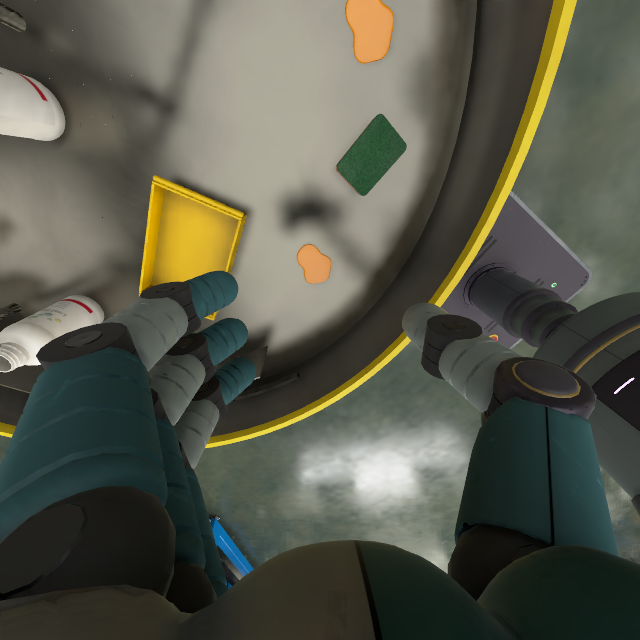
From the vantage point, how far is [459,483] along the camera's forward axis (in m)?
2.153

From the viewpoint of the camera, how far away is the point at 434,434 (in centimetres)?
185.5

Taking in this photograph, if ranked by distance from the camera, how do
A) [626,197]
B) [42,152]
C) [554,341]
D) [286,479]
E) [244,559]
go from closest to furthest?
[42,152] → [554,341] → [626,197] → [286,479] → [244,559]

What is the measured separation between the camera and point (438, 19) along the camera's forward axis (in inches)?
14.09

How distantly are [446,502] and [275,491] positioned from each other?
147.1 centimetres

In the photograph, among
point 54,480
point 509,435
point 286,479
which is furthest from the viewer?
point 286,479

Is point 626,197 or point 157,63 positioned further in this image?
point 626,197

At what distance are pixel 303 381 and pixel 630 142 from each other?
1592 millimetres

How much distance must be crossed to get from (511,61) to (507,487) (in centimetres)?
46.8

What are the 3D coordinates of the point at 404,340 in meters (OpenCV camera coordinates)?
(0.135, 0.033, 0.422)

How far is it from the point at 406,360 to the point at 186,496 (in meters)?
1.555

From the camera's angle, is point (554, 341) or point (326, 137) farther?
point (554, 341)

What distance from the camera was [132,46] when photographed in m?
0.362

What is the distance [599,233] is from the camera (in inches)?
47.98

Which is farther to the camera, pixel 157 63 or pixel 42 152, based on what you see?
pixel 42 152

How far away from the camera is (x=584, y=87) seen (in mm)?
964

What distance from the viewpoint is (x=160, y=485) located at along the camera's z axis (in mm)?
63

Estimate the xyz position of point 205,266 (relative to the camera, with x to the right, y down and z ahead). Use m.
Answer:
(-0.219, -0.102, 0.506)

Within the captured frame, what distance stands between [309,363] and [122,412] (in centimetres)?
55.7

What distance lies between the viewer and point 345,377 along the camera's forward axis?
1.633ft

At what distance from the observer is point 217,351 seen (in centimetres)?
17.6

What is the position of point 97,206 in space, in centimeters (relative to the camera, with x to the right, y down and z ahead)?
(-38.2, -19.5, 45.5)

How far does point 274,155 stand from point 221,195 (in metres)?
0.111
